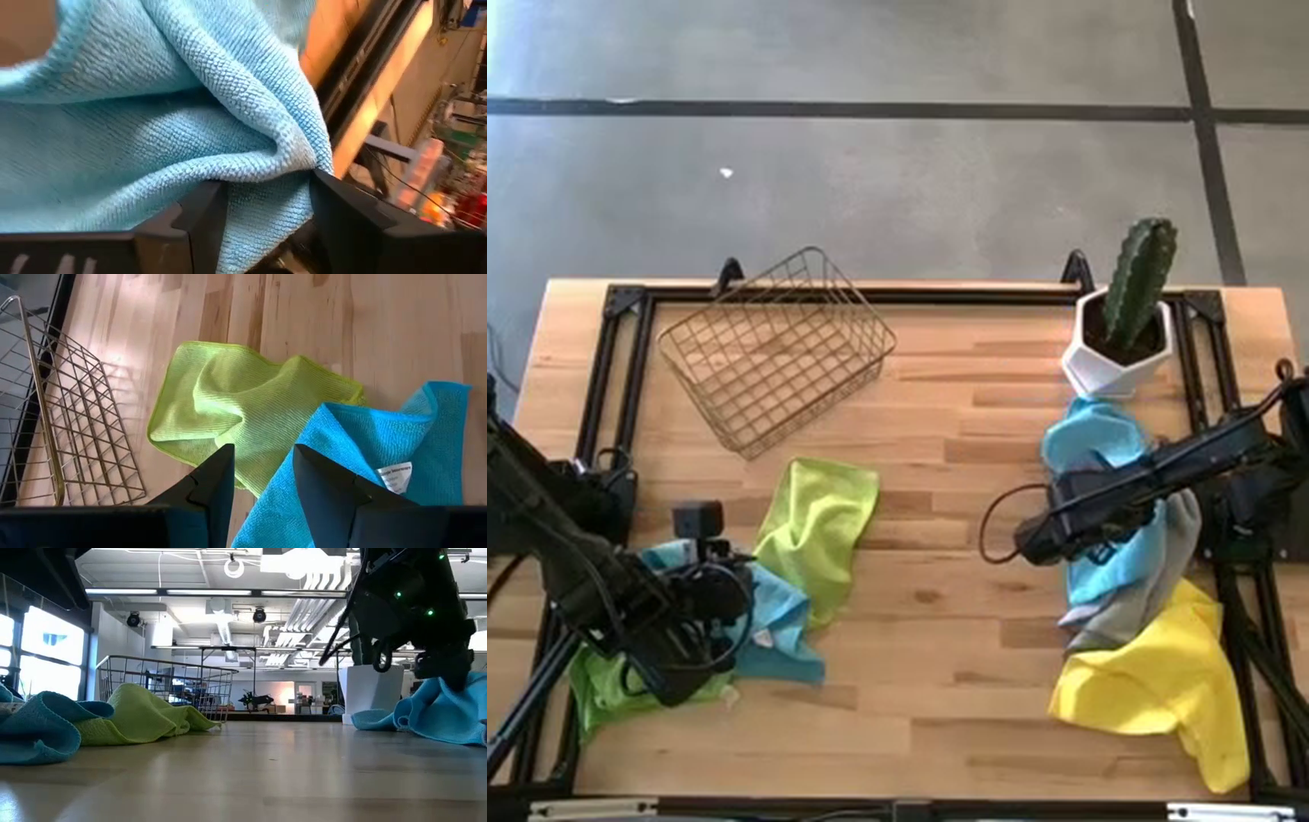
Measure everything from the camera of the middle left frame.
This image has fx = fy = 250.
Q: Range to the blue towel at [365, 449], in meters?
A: ~0.180m
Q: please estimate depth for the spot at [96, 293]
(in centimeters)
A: ~44.0cm
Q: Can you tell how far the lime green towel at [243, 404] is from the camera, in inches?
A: ~9.5in
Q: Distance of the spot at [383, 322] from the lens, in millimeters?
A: ~234mm
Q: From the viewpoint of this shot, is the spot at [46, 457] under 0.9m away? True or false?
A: true
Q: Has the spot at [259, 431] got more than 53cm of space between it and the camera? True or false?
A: false
